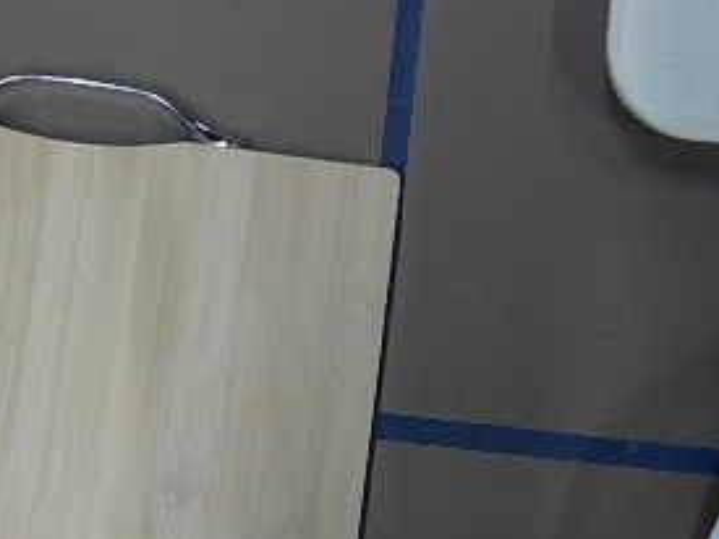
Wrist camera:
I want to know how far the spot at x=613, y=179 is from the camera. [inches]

18.3 in, roughly.

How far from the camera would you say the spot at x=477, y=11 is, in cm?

It's roughly 46.2 cm from the lens.

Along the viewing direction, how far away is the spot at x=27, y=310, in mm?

430 mm from the camera.

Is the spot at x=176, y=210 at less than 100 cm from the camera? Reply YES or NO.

YES

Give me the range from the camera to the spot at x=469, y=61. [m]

Looks like 0.461 m.

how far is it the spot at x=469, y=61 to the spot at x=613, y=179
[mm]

I'd say 70 mm.

